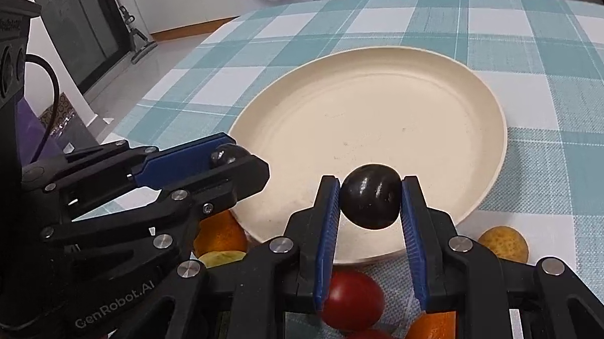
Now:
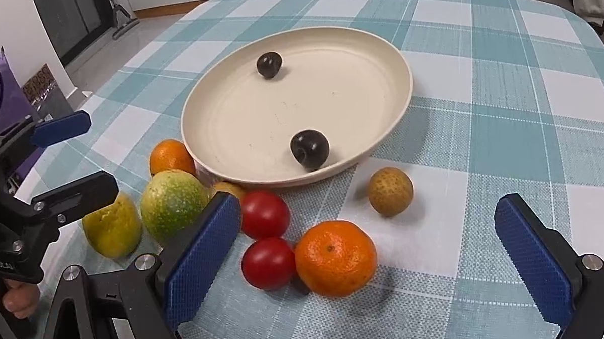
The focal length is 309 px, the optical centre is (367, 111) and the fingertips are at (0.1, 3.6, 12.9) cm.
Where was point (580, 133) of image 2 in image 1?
out of view
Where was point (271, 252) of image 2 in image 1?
out of view
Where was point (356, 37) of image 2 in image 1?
[417, 58]
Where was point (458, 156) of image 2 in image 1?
[559, 197]
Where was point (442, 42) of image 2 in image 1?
[508, 57]
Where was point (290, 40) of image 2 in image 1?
[340, 64]
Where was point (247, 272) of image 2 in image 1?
out of view
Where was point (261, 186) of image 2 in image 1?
[345, 267]
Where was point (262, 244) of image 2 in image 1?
out of view
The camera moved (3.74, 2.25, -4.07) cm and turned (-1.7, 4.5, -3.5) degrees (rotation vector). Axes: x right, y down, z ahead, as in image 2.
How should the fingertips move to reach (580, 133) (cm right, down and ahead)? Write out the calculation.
Match in image 1: out of view, so can't triangulate
Depth by eye ≈ 20.8 cm
Right of the camera ≈ 17.3 cm
Down from the camera ≈ 1.8 cm
Offset = (right, down, depth) - fingertips = (17.3, 1.8, 20.8) - (0.1, 3.6, 12.9) = (17.2, -1.8, 7.9) cm
If I closed now, would that point be between the fingertips? no
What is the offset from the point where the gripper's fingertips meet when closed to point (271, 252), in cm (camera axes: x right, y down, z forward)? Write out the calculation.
Match in image 1: out of view, so can't triangulate
Depth by eye ≈ 14.0 cm
Right of the camera ≈ -4.9 cm
Down from the camera ≈ 7.2 cm
Offset = (right, down, depth) - fingertips = (-4.9, 7.2, 14.0) - (0.1, 3.6, 12.9) = (-5.0, 3.6, 1.1) cm
If I closed now, would that point be between the fingertips? no
